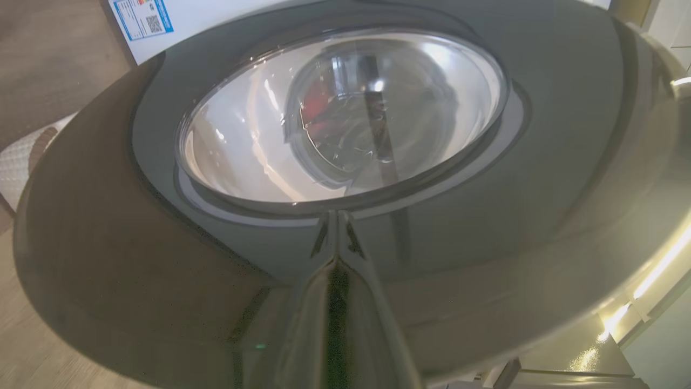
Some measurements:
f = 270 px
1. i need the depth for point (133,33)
Approx. 491 mm.
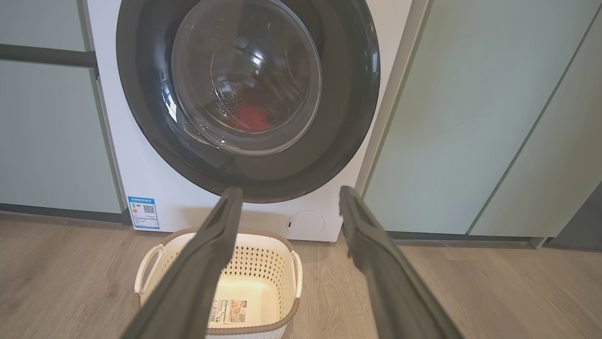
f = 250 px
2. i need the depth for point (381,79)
Approx. 538 mm.
